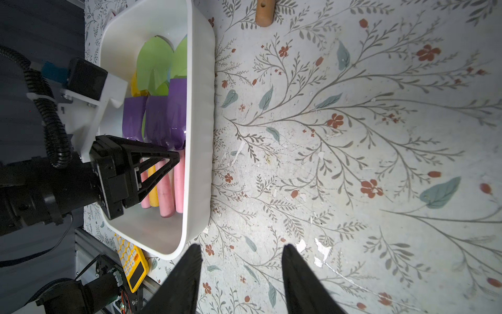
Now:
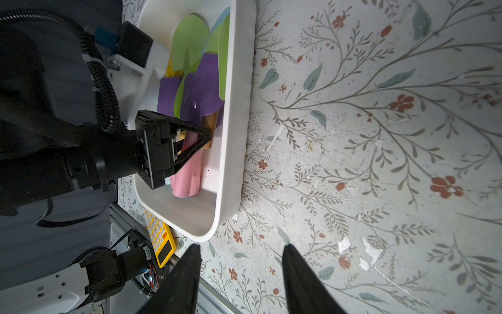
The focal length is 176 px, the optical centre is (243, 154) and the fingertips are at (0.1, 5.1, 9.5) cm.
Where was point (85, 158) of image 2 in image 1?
[31, 195]
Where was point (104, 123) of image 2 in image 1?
[54, 158]
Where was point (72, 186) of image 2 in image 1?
[19, 224]
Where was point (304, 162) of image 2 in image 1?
[264, 174]
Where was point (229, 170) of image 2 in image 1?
[195, 186]
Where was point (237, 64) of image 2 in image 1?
[196, 89]
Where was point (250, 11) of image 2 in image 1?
[208, 39]
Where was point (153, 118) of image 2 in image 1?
[108, 148]
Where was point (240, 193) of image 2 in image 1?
[209, 207]
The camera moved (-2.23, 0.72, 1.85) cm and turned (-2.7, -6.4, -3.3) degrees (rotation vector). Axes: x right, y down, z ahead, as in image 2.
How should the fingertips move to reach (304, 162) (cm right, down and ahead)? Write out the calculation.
In image 1: (264, 174)
Lens distortion: small
Corrected for the turn = (264, 174) rotated by (2.7, 6.4, 3.3) degrees = (283, 168)
Shift in x = 283 - 304 = -21 px
Pixels from centre = 283 - 243 = 40 px
Depth = (focal length * move right - pixels from centre * move ahead) / shift = (176 * (-2.23) - 40 * 1.85) / (-21) = (-392.48 - 74) / (-21) = -466.48 / (-21) = 22.2 cm
Right of the camera = (x - centre x) * depth / focal length = (304 - 243) * 22.2 / 176 = 7.7 cm
Down from the camera = (y - centre y) * depth / focal length = (162 - 154) * 22.2 / 176 = 1.0 cm
From the fingertips = (right, down, depth) - fingertips = (7.7, 1.0, 22.2) - (0.1, 5.1, 9.5) = (7.6, -4.1, 12.7) cm
Would the fingertips close on that exact spot? no
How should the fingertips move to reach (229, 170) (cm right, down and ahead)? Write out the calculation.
In image 1: (195, 186)
Lens distortion: small
Corrected for the turn = (195, 186) rotated by (2.7, 6.4, 3.3) degrees = (214, 175)
Shift in x = 214 - 229 = -15 px
Pixels from centre = 214 - 243 = -29 px
Depth = (focal length * move right - pixels from centre * move ahead) / shift = (176 * (-2.23) - (-29) * 1.85) / (-15) = (-392.48 - (-53.65)) / (-15) = -338.83 / (-15) = 22.6 cm
Right of the camera = (x - centre x) * depth / focal length = (229 - 243) * 22.6 / 176 = -1.8 cm
Down from the camera = (y - centre y) * depth / focal length = (170 - 154) * 22.6 / 176 = 2.1 cm
From the fingertips = (right, down, depth) - fingertips = (-1.8, 2.1, 22.6) - (0.1, 5.1, 9.5) = (-1.9, -3.0, 13.1) cm
Would the fingertips close on that exact spot? no
